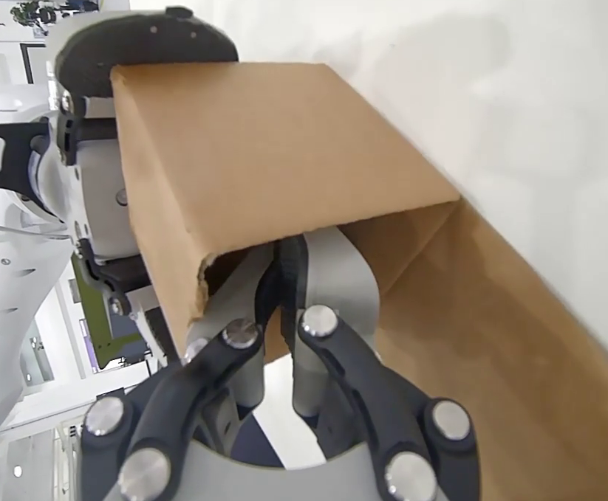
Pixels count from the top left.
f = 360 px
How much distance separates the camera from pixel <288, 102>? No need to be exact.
0.11 meters

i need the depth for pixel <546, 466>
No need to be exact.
0.10 meters

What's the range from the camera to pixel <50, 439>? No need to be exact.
5.62 meters

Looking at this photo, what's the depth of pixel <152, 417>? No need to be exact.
0.06 meters

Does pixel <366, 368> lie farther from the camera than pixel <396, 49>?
nope

